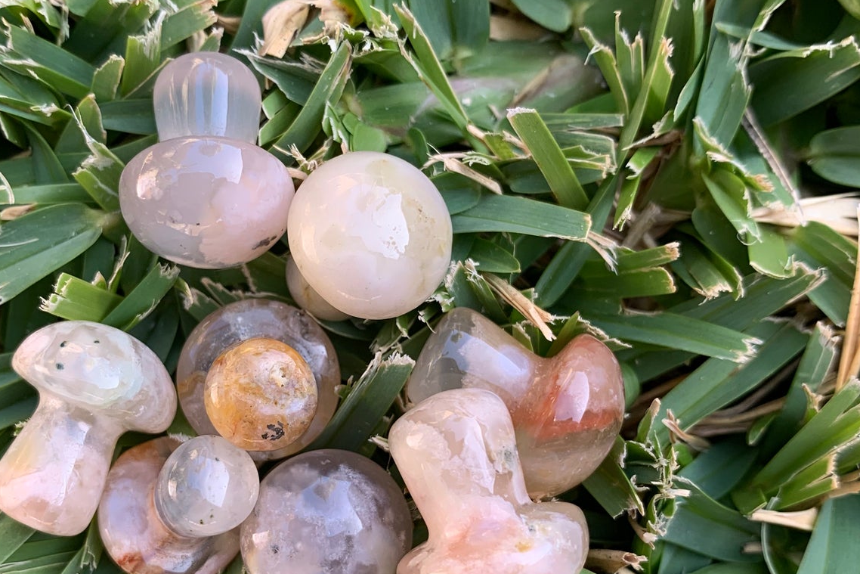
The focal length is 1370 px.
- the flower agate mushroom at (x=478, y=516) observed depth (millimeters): 164
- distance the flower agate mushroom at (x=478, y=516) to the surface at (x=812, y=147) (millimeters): 74
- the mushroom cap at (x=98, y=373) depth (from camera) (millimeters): 170
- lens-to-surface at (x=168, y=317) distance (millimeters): 188
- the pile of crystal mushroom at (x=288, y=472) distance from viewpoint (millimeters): 173
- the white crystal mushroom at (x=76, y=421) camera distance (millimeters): 174
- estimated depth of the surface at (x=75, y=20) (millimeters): 190
